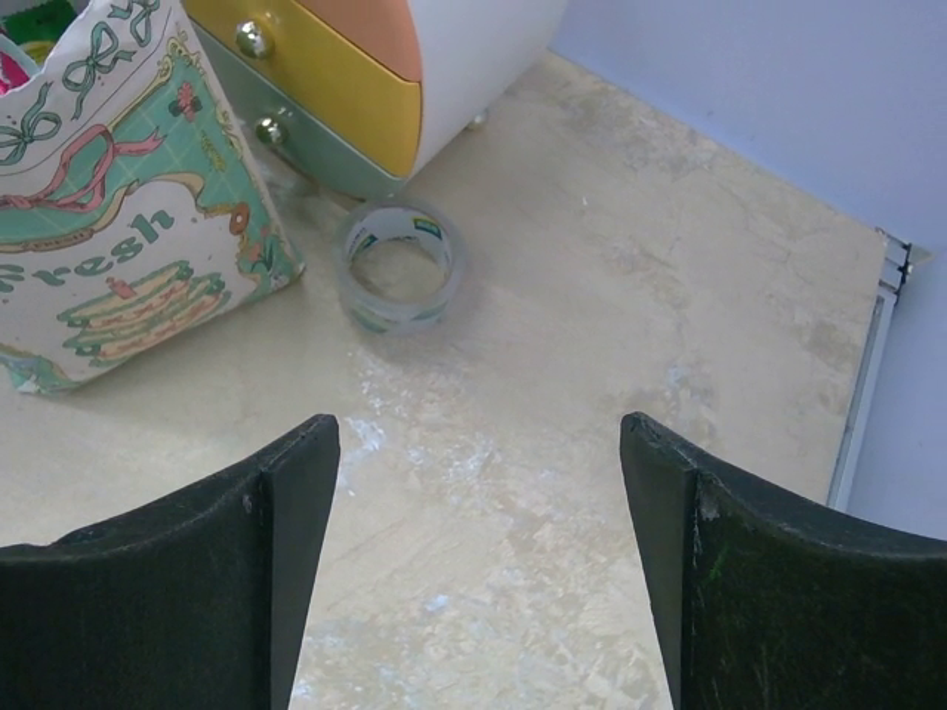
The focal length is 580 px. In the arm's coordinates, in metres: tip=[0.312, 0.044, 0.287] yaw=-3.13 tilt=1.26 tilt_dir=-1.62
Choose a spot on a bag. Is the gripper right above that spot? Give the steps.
Bag: pixel (139, 225)
Where the gripper would land: (414, 524)
Error right in the picture ≈ -0.139 m
Error up in the picture ≈ 0.115 m
Picture right, in the arm's axes = (cos(yaw), sin(yaw)) = (cos(-3.13), sin(-3.13)) = (-1.000, -0.012)
Picture up, in the arm's axes = (-sin(yaw), cos(yaw)) = (0.012, -1.000)
Move = error right × picture right + error up × picture up = -0.139 × (-1.000, -0.012) + 0.115 × (0.012, -1.000) = (0.140, -0.113) m
Goal = tip + move = (0.312, 0.044) + (0.140, -0.113) = (0.452, -0.069) m
Distance to move = √(0.140² + (-0.113)²) = 0.180 m
Lined up (within 0.02 m)? 0.180 ≥ 0.02, so no
